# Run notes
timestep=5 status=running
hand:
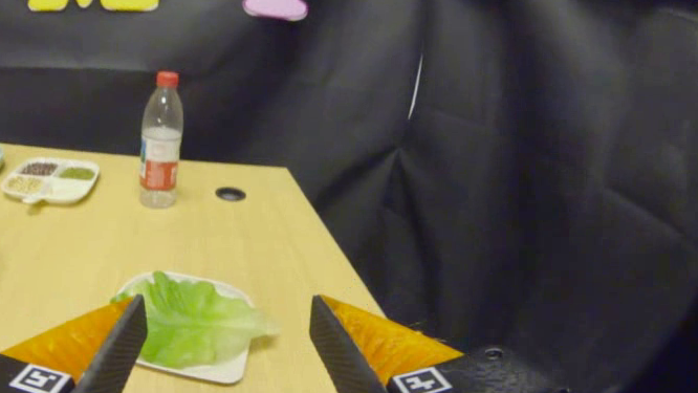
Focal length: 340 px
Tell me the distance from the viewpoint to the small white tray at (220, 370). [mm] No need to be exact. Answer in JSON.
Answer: {"estimate_mm": 239}
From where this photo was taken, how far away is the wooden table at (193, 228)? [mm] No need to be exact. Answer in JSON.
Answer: {"estimate_mm": 443}
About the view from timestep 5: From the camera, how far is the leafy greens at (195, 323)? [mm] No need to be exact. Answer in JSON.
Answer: {"estimate_mm": 277}
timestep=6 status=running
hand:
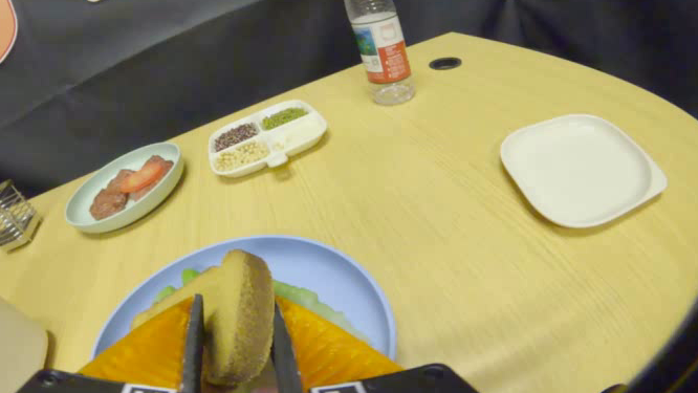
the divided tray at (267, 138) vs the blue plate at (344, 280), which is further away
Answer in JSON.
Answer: {"estimate": "divided tray"}
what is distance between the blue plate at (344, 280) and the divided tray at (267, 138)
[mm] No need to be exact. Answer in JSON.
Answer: {"estimate_mm": 281}
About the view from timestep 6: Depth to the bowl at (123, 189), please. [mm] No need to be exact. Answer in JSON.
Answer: {"estimate_mm": 400}
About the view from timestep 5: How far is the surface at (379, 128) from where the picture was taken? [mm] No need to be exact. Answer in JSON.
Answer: {"estimate_mm": 948}
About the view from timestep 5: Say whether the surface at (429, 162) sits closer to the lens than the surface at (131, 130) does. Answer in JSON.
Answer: {"estimate": false}
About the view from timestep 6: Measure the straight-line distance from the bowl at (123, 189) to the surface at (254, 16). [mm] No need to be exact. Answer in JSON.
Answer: {"estimate_mm": 495}
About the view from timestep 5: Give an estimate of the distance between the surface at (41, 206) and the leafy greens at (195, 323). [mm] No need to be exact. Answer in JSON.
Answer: {"estimate_mm": 335}
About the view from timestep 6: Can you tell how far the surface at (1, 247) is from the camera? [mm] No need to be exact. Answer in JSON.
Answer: {"estimate_mm": 329}
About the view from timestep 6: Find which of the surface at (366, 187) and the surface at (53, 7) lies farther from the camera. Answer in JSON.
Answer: {"estimate": "surface at (53, 7)"}
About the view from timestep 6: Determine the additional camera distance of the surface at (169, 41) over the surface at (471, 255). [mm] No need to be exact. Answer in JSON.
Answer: {"estimate_mm": 317}
